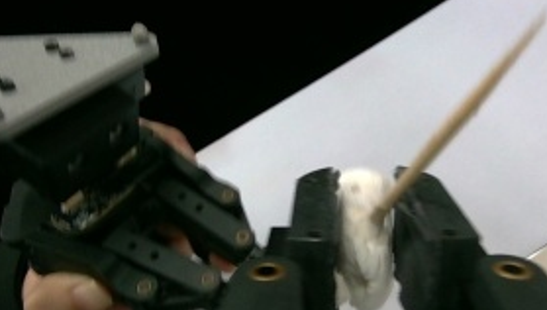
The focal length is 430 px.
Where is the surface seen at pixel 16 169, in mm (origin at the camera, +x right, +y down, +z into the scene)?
(-85, 5, 154)

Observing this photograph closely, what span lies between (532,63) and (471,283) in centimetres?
30.4

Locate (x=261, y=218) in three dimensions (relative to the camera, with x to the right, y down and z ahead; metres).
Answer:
(-0.008, 0.050, 0.339)

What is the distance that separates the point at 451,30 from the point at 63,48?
368 mm

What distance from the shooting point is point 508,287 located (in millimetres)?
61

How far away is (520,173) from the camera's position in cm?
23.7

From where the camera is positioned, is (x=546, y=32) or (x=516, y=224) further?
(x=546, y=32)

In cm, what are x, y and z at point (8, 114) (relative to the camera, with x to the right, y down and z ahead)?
(-7.3, -1.1, 12.9)

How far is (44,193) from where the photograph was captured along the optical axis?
15.9cm

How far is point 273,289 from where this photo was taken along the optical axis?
0.066m

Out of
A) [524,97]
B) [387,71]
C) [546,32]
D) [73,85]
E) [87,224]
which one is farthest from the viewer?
[387,71]

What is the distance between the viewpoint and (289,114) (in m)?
0.448

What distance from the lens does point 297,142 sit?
1.311 ft

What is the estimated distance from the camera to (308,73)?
1028 millimetres

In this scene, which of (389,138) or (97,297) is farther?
(389,138)

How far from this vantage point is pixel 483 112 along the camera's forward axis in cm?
29.5

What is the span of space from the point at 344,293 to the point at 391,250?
0.56 inches

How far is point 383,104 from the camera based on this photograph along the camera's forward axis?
0.372 meters

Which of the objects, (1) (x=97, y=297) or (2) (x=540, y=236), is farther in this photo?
(2) (x=540, y=236)

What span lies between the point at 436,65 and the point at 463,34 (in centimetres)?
5.1

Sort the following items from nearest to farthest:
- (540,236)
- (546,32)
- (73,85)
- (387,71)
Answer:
(73,85)
(540,236)
(546,32)
(387,71)

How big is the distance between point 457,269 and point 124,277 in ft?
0.429

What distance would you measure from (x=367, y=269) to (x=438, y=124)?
0.252 m
